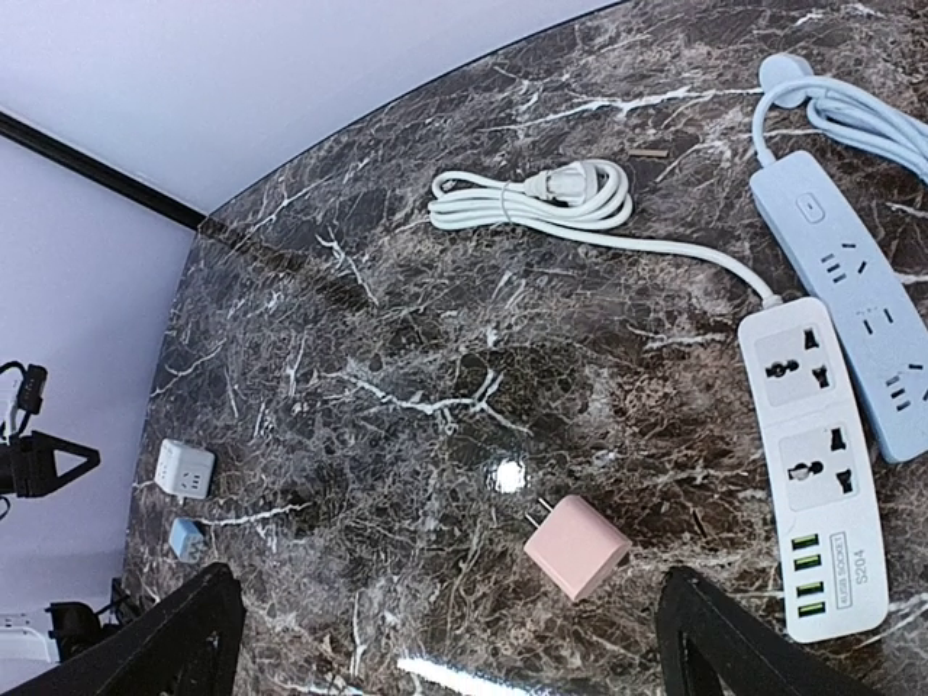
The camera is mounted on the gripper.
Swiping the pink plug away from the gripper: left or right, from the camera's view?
right
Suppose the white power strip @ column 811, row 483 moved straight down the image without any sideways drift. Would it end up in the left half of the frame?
no
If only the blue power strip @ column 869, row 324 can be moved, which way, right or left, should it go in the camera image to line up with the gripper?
left
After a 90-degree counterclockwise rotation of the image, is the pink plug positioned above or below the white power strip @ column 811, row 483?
below
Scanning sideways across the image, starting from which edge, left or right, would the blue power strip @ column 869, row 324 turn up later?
left
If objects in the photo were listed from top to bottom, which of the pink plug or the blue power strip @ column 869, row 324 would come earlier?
the blue power strip
